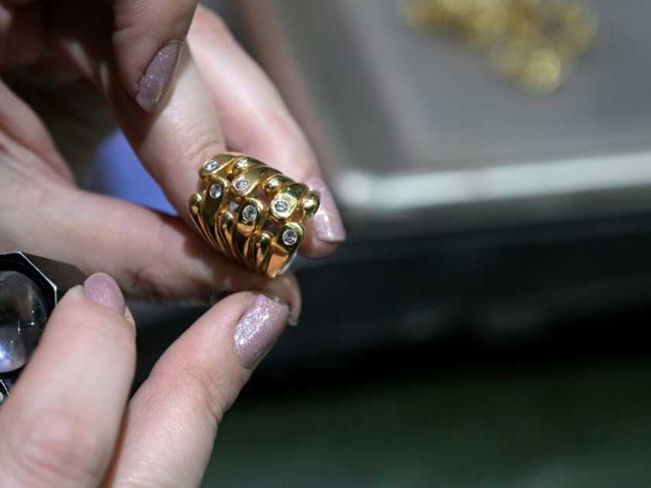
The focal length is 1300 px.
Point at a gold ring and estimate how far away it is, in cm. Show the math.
Location: (252, 212)
Edge pixels: (200, 170), (297, 248)
Span in pixels = sqrt((297 - 200)^2 + (248 - 170)^2) = 124 px
Actual span: about 2.3 cm
Depth = focal length * actual span / span in pixels = 1300 * 2.3 / 124 = 24.1 cm
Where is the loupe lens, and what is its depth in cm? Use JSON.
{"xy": [4, 321], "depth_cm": 22.4}
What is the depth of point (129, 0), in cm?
23.6
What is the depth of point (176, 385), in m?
0.227
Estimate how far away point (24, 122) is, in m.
0.276
